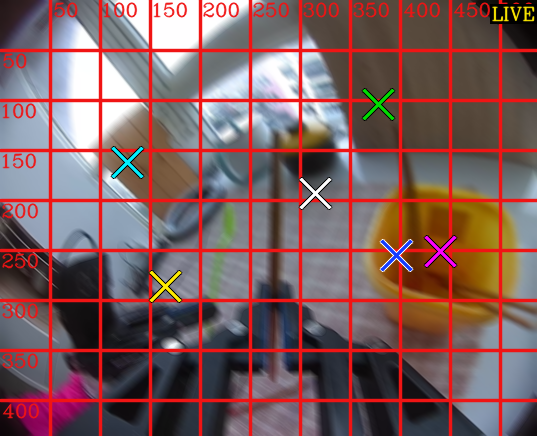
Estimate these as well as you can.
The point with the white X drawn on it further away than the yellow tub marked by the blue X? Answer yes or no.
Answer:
yes
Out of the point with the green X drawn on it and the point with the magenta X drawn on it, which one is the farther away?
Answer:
the point with the green X drawn on it
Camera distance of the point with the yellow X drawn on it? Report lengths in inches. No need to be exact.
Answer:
about 20 inches
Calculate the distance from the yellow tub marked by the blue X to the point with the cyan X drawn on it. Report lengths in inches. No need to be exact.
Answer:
about 32 inches
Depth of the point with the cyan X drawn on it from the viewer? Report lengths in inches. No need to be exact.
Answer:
about 23 inches
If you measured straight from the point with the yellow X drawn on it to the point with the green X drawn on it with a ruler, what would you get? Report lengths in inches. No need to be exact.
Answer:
about 27 inches
